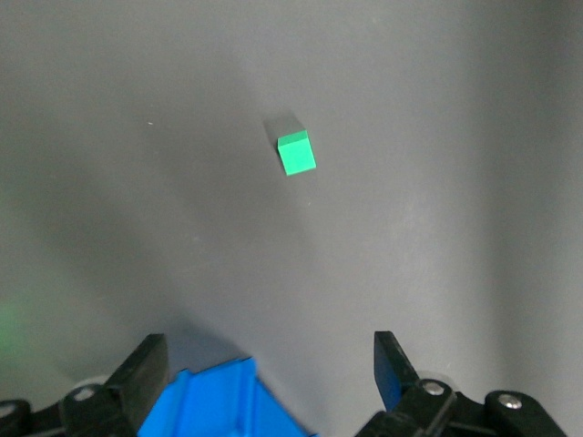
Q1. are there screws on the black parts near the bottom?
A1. yes, there are silver screws on them.

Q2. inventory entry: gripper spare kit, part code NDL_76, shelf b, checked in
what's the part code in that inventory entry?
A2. NDL_76

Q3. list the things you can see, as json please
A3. ["green block", "blue plastic-looking object", "black gripper fingers", "metal screws", "grey surface"]

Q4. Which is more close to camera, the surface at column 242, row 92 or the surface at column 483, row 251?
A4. the surface at column 242, row 92

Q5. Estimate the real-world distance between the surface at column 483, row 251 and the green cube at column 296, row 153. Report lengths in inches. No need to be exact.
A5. 12 inches

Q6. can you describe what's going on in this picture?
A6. a small green block sits on a plain grey surface with soft shadows across it. at the bottom edge there's a bright blue plastic-looking object, partly cut off, between two black gripper parts with metal screws.

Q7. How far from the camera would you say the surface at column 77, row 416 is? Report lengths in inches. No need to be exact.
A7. 4 inches

